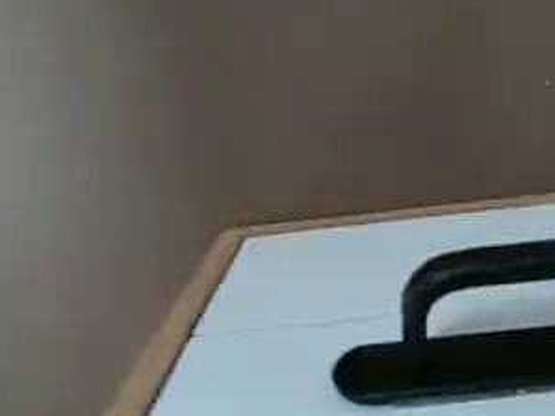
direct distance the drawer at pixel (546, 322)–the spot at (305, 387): 7.3 centimetres
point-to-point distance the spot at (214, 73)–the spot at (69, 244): 11.4 centimetres
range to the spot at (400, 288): 25.5 centimetres
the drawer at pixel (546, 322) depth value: 20.0 centimetres
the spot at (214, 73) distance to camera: 34.1 centimetres
